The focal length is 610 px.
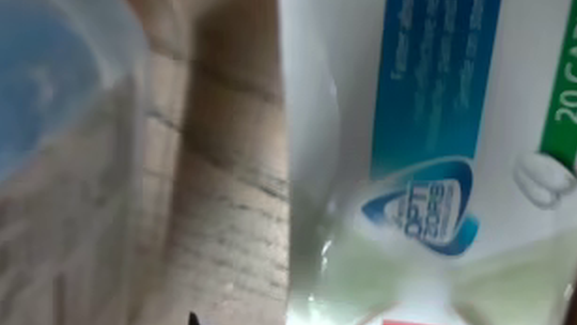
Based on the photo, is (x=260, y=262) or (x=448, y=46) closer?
(x=448, y=46)

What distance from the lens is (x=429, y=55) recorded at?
7.8 cm

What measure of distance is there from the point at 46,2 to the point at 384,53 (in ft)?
0.213

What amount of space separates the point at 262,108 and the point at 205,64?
0.044 ft

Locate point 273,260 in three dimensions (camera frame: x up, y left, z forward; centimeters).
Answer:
(-2.2, 0.3, 14.4)

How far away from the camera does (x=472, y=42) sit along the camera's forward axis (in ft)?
0.248

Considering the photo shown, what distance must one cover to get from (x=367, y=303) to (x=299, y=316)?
1.3cm

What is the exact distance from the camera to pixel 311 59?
0.273 feet

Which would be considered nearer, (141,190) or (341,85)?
(341,85)

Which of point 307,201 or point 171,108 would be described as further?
point 171,108

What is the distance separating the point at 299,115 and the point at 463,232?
0.030 metres

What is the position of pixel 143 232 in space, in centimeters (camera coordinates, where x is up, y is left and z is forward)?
(-1.6, 3.3, 15.1)

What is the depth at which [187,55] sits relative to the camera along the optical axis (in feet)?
0.403

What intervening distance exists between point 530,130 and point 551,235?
0.060 ft

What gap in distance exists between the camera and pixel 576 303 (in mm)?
123

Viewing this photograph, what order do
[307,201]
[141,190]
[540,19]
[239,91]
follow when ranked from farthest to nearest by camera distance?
[141,190] → [239,91] → [307,201] → [540,19]

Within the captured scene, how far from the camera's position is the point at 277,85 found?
0.392ft

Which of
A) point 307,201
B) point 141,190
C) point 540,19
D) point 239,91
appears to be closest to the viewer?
point 540,19

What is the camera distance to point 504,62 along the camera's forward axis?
7.5 centimetres

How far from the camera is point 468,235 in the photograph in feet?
0.293

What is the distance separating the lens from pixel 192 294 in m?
0.157

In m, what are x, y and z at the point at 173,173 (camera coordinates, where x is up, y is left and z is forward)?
(-0.002, 0.024, 0.139)

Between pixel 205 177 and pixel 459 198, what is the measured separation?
0.066 metres
